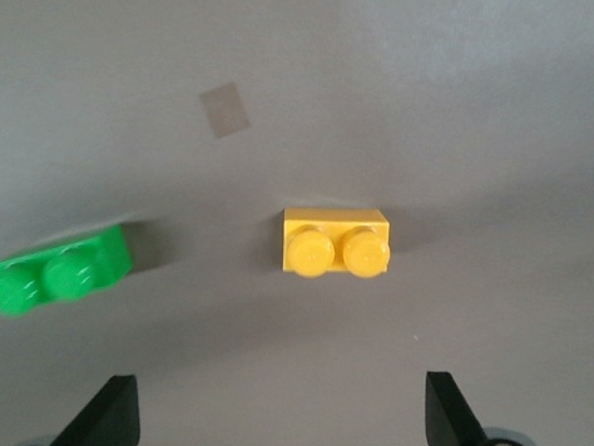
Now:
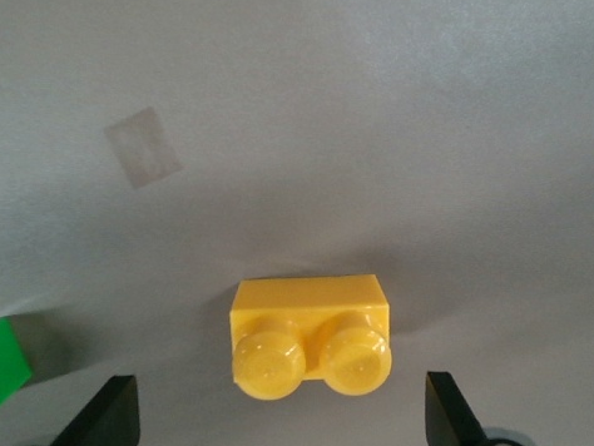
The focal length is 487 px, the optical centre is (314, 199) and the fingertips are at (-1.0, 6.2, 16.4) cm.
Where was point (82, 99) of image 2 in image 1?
[184, 73]
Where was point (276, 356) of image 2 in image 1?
[315, 246]
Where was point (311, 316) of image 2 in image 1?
[337, 227]
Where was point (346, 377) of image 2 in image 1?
[360, 264]
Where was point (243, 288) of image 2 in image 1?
[289, 211]
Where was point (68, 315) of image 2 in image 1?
[163, 224]
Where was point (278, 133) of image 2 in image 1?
[319, 106]
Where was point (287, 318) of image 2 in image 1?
[321, 226]
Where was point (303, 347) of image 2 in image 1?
[332, 244]
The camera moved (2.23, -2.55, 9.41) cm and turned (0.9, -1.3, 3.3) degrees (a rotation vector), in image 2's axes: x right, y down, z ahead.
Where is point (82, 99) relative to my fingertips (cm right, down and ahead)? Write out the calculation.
Same point in image 1: (184, 73)
Lens distortion: small
Corrected for the turn = (184, 73) rotated by (-0.9, 1.3, -3.3) degrees = (189, 89)
Parallax in x = 189 - 82 = 107 px
Pixels from centre = 189 - 314 = -125 px
Depth = (focal length * move right - pixels from centre * move ahead) / parallax = (487 * 2.23 - (-125) * 9.41) / 107 = (1086.01 - (-1176.25)) / 107 = 2262.26 / 107 = 21.1 cm
Right of the camera = (x - centre x) * depth / focal length = (82 - 314) * 21.1 / 487 = -10.1 cm
Down from the camera = (y - centre y) * depth / focal length = (99 - 199) * 21.1 / 487 = -4.3 cm
Offset = (right, down, depth) - fingertips = (-10.1, -4.3, 21.1) - (-1.0, 6.2, 16.4) = (-9.1, -10.5, 4.7) cm
Between the fingers? no
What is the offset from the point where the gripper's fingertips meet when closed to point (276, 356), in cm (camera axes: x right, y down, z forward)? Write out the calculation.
Same point in image 1: (315, 246)
Lens distortion: small
Corrected for the turn = (315, 246) rotated by (-0.9, 1.3, -3.3) degrees = (329, 253)
Parallax in y = 253 - 356 = -103 px
Pixels from centre = 253 - 199 = 54 px
Depth = (focal length * move down - pixels from centre * move ahead) / parallax = (487 * (-2.55) - 54 * 9.41) / (-103) = (-1241.85 - 508.14) / (-103) = -1749.99 / (-103) = 17.0 cm
Right of the camera = (x - centre x) * depth / focal length = (276 - 314) * 17.0 / 487 = -1.3 cm
Down from the camera = (y - centre y) * depth / focal length = (356 - 199) * 17.0 / 487 = 5.5 cm
Offset = (right, down, depth) - fingertips = (-1.3, 5.5, 17.0) - (-1.0, 6.2, 16.4) = (-0.3, -0.7, 0.6) cm
Between the fingers? maybe
